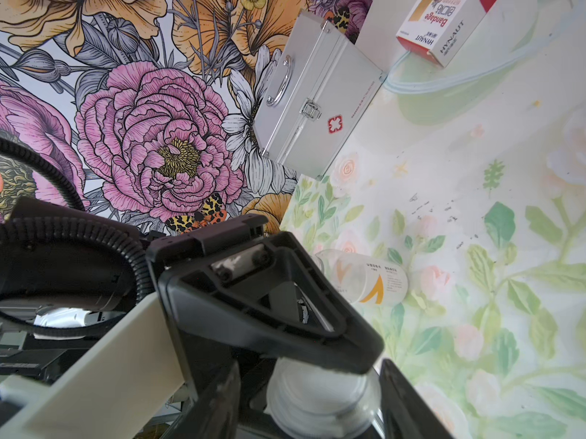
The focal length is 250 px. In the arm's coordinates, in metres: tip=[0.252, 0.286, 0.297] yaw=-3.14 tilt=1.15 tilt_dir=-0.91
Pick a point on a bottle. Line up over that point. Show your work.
Bottle: pixel (367, 279)
Going straight down, the gripper lands at: (533, 344)
Gap right in the image: about -0.127 m
Gap up in the image: about 0.067 m
Image right, in the arm's axes = (cos(yaw), sin(yaw)) = (cos(-3.14), sin(-3.14)) = (-1.000, -0.002)
Image up, in the arm's axes = (-sin(yaw), cos(yaw)) = (0.002, -1.000)
Move = gap right * image right + gap up * image up = -0.127 * (-1.000, -0.002) + 0.067 * (0.002, -1.000) = (0.127, -0.067) m
Target = tip + move = (0.252, 0.286) + (0.127, -0.067) = (0.379, 0.219) m
Distance to move = sqrt(0.127^2 + (-0.067)^2) = 0.144 m
Lined up before the move (within 0.02 m)? 0.144 >= 0.02, so no
